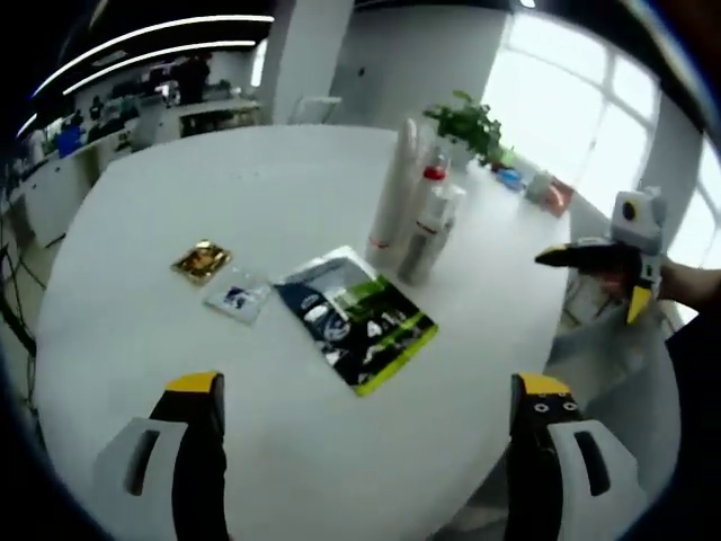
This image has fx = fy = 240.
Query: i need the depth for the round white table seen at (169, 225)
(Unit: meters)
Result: 0.274 m.
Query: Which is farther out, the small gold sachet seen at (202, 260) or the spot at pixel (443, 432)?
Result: The small gold sachet seen at (202, 260).
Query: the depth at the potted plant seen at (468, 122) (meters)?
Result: 0.760 m.
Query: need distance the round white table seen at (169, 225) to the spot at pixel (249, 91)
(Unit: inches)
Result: 174.9 in.
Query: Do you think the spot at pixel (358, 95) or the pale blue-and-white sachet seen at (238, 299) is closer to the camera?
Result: The pale blue-and-white sachet seen at (238, 299).
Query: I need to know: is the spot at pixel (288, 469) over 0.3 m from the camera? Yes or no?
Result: No.
